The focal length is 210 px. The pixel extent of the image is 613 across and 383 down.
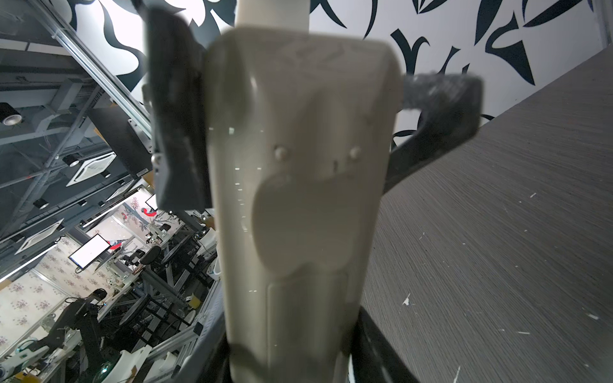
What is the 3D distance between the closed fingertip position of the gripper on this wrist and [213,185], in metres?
0.067

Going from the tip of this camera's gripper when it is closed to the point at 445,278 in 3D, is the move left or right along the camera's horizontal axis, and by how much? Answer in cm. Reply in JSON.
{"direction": "right", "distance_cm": 23.4}

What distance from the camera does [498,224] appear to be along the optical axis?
0.332m

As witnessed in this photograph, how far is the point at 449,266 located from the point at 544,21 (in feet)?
1.960

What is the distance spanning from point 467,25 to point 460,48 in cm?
4.4

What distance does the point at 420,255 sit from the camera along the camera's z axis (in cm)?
38.2

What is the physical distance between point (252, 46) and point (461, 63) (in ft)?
2.329

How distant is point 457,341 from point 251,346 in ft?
1.037

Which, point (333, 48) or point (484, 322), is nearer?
point (333, 48)

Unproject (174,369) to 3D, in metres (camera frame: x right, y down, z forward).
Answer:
(-0.338, 0.473, 0.614)

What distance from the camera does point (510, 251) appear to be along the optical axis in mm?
297

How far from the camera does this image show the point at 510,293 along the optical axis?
0.869 feet

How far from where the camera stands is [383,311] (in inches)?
13.91

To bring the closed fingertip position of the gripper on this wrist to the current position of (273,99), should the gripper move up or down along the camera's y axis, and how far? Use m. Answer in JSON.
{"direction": "up", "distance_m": 0.071}

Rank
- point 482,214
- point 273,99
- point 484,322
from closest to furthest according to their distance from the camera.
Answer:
point 273,99 < point 484,322 < point 482,214

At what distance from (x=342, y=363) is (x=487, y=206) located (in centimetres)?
42.7

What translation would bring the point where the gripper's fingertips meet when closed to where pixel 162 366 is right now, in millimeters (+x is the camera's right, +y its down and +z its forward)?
(-399, 450, 568)

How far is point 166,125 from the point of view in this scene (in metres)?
0.051

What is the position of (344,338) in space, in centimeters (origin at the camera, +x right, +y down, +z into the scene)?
(1.8, 4.7, 7.5)

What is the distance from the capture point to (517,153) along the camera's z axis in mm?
403

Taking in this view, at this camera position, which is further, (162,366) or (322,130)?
(162,366)

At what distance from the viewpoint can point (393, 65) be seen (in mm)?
53

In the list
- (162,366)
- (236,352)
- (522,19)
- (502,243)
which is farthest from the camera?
(162,366)

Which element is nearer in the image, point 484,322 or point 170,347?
point 484,322

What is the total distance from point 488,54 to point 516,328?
588mm

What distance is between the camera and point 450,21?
0.507 m

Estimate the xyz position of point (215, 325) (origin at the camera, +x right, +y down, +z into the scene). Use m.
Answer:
(-0.028, 0.045, 0.079)
